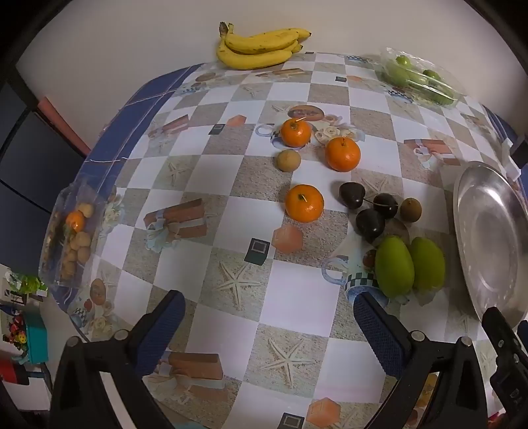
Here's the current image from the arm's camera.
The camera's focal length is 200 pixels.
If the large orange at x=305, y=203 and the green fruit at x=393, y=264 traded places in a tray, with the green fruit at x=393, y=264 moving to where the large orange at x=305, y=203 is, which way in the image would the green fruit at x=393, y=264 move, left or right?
left
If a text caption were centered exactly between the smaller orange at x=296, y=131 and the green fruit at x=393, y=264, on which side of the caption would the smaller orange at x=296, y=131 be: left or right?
left
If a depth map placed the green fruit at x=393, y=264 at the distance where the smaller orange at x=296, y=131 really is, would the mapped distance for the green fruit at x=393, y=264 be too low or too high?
too high
